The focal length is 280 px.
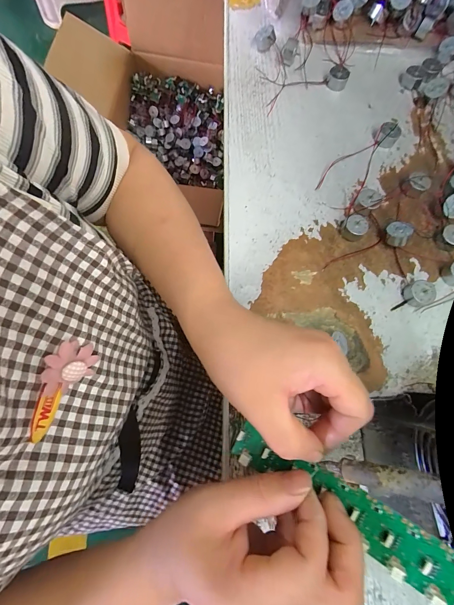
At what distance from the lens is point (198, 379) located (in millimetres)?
451

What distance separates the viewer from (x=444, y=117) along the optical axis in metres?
0.333

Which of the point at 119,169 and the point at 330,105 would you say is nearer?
the point at 119,169

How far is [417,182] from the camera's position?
30.2 cm

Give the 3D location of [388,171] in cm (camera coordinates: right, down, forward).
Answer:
(18.0, -14.7, 31.7)

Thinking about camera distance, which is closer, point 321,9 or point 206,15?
point 321,9

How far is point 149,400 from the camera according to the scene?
0.346m

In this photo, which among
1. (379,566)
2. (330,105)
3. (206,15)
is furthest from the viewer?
(206,15)

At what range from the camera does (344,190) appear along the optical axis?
30.8cm

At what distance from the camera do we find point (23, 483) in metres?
0.166

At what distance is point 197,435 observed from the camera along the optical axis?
427 millimetres

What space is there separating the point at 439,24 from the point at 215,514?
58.2 centimetres

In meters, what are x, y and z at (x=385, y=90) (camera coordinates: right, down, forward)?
(0.191, -0.256, 0.342)

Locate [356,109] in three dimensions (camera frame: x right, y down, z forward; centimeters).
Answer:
(15.2, -22.7, 33.4)

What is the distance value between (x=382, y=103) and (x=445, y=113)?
0.072 metres

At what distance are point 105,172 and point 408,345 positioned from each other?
0.310 meters

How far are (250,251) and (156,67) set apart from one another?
69.2 centimetres

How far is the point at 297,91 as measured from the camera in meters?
0.344

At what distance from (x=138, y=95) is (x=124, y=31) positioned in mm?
800

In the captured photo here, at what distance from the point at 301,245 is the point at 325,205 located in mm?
55

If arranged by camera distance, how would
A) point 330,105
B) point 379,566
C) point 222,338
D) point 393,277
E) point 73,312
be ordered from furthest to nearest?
1. point 330,105
2. point 393,277
3. point 379,566
4. point 73,312
5. point 222,338

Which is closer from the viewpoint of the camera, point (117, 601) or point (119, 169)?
point (117, 601)

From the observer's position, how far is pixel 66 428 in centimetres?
19.3
